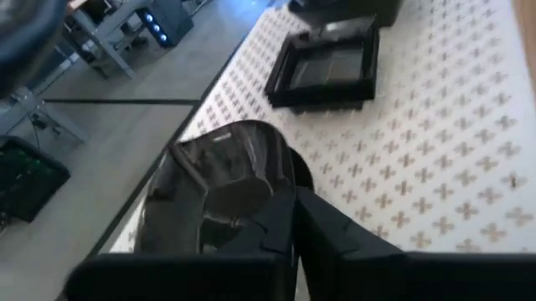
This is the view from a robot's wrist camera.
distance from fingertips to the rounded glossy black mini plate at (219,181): 0.041 m
